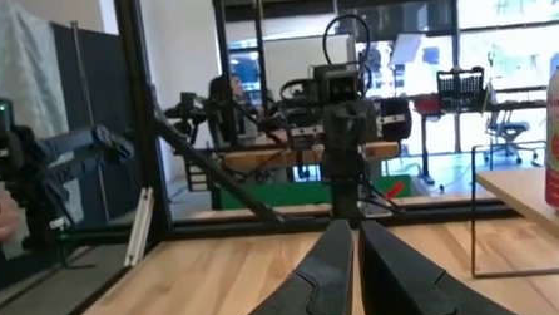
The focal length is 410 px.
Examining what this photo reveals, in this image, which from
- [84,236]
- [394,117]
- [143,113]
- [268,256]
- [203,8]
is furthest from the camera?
[203,8]

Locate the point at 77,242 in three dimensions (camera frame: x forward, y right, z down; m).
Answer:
(0.850, -0.400, 0.171)

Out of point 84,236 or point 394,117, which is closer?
point 394,117

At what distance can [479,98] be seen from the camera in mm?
3999

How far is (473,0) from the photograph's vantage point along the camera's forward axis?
12.942ft

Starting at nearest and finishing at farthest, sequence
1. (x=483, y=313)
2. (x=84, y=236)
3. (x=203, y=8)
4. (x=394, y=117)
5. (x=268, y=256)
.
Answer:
(x=483, y=313), (x=394, y=117), (x=268, y=256), (x=84, y=236), (x=203, y=8)

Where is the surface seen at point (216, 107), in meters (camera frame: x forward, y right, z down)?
(2.148, -0.316, -0.255)

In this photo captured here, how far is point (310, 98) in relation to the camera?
612 millimetres

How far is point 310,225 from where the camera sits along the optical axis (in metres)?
0.770

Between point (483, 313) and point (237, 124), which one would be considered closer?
point (483, 313)

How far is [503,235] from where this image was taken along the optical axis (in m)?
0.641

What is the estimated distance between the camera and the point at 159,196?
79.0 cm

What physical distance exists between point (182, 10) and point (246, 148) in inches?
91.68

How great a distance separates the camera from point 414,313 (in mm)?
60

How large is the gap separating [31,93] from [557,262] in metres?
3.335

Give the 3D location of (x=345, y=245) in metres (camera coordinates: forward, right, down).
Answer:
(0.087, 0.014, 0.019)

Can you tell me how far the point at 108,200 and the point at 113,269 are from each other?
309.7 centimetres

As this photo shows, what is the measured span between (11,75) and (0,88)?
0.128 m

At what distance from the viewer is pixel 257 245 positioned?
735 mm

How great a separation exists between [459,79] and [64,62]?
11.511 feet

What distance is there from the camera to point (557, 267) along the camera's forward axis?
50.9cm

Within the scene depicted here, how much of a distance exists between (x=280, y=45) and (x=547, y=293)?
3.234 meters

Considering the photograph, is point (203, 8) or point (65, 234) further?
point (203, 8)
